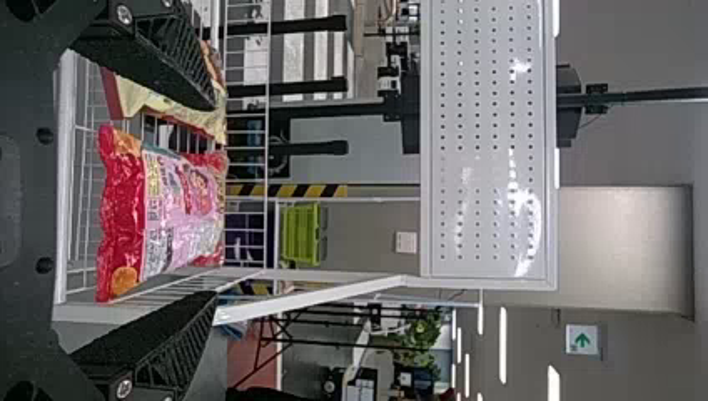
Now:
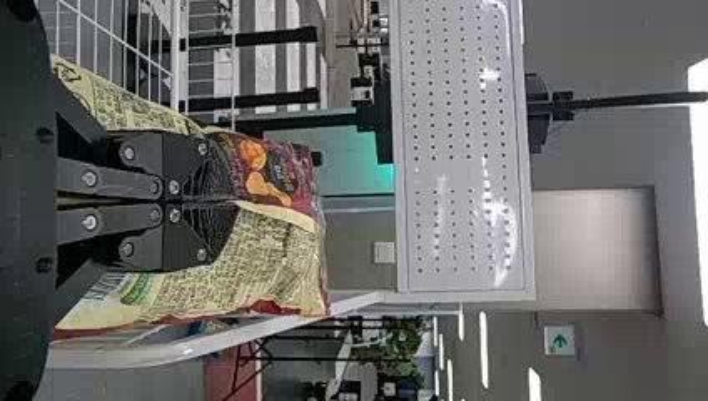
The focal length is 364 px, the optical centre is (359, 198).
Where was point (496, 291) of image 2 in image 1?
[517, 280]
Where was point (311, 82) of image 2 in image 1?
[338, 71]
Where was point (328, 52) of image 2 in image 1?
[355, 41]
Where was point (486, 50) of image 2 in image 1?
[518, 41]
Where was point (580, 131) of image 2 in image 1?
[613, 125]
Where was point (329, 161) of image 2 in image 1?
[355, 150]
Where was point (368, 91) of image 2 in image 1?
[394, 80]
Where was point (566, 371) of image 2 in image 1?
[588, 371]
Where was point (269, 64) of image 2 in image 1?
[297, 52]
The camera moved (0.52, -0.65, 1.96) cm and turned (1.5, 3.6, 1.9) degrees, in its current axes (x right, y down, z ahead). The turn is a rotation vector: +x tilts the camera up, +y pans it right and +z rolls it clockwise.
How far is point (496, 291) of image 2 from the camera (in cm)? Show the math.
Same point in image 1: (517, 280)
Lens distortion: small
With the camera's turn undone = (517, 280) rotated by (-1.5, -3.6, -1.9) degrees = (494, 283)
Shift in y = 283 - 291 = -8 px, too small to triangulate
Estimated depth ~ 51.7 cm
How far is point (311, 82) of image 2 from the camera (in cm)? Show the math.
Same point in image 1: (338, 71)
Lens distortion: small
With the camera's turn undone = (338, 71) rotated by (-1.5, -3.6, -1.9) degrees = (311, 82)
Shift in x = 311 - 311 = 0 px, too small to triangulate
Estimated depth ~ 551.6 cm
